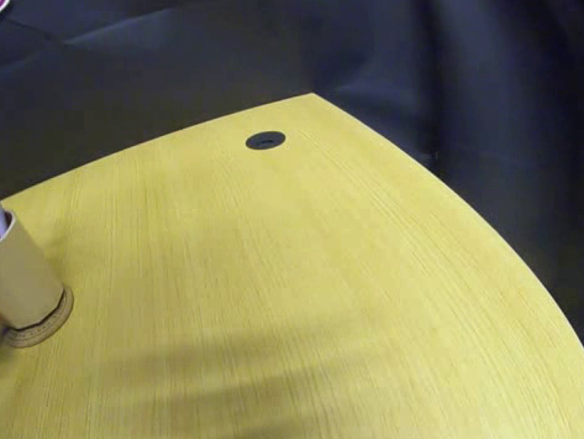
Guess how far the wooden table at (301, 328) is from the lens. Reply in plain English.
As far as I can tell, the wooden table at (301, 328) is 282 millimeters from the camera.

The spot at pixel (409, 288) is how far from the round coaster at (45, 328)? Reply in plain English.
A straight line from the round coaster at (45, 328) to the spot at pixel (409, 288) would be 321 millimeters long.

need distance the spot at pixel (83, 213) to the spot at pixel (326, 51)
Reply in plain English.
A straight line from the spot at pixel (83, 213) to the spot at pixel (326, 51) would be 468 millimeters long.

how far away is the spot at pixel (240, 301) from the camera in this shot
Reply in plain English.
The spot at pixel (240, 301) is at a depth of 310 millimeters.

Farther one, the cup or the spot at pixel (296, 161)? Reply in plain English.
Of the cup and the spot at pixel (296, 161), the one sitting further away is the spot at pixel (296, 161).

